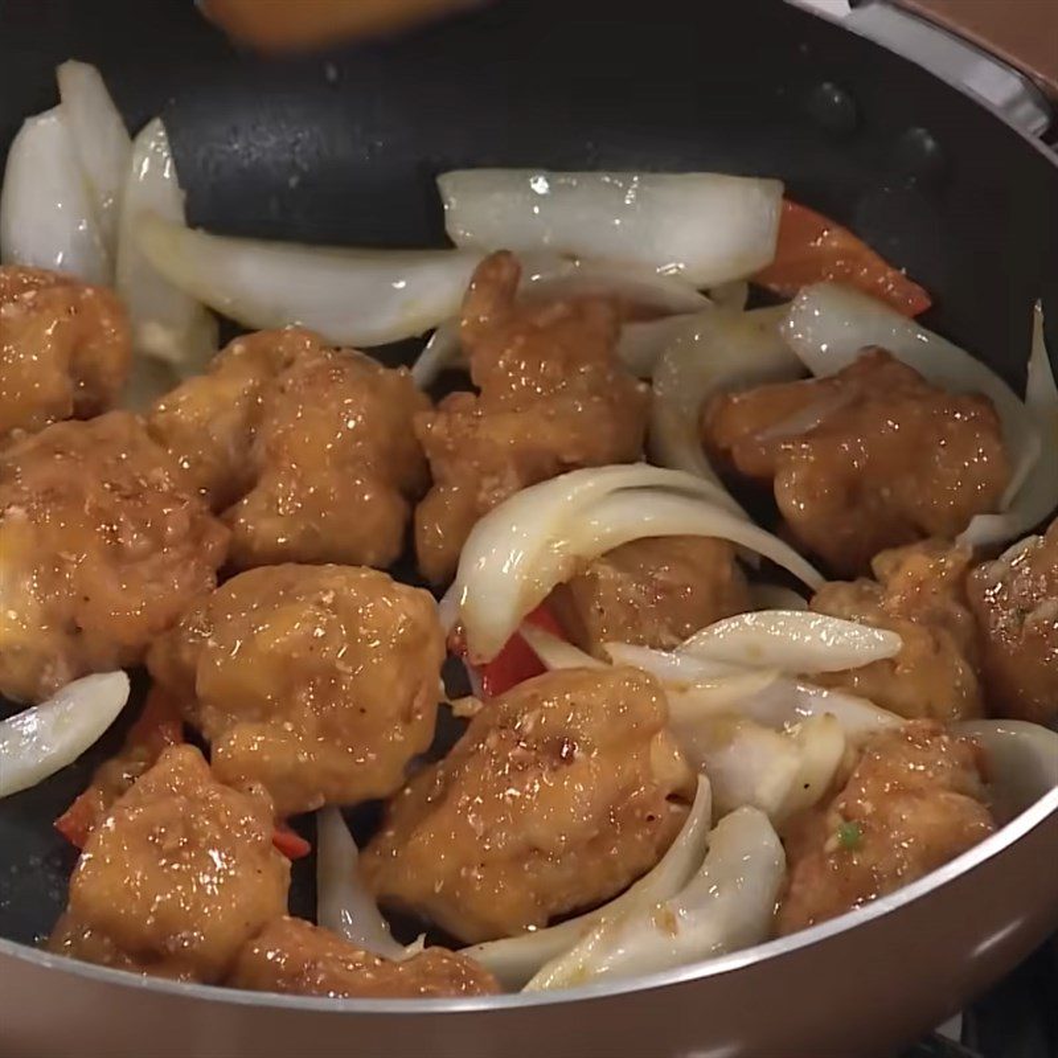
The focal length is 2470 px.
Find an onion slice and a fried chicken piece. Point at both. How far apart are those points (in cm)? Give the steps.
Onion slice: pixel (312, 282), depth ≈ 46.4 cm
Fried chicken piece: pixel (536, 806), depth ≈ 37.6 cm
Gap in the image plane ≈ 9.8 cm
Depth gap = 46.4 − 37.6 = 8.8 cm
Straight-line distance = √(gap in the image plane² + depth gap²) = √(9.8² + 8.8²) = 13.2 cm
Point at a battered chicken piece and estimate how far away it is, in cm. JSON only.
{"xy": [521, 409], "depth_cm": 43.1}
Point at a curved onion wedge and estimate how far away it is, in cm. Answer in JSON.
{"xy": [582, 536], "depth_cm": 41.6}
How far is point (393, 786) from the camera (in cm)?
39.6
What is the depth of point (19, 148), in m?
0.467
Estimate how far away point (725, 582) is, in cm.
42.2
